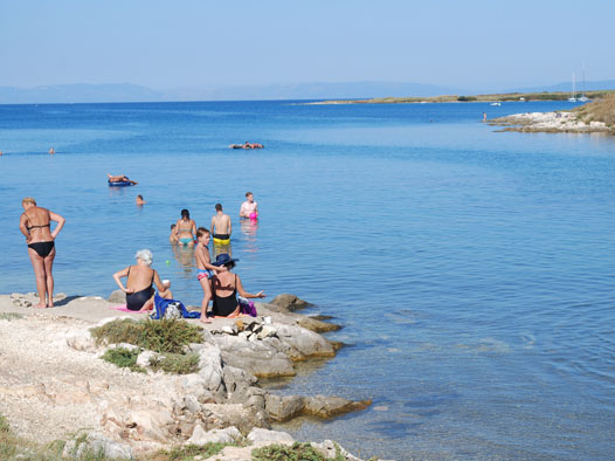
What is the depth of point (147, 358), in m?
11.375
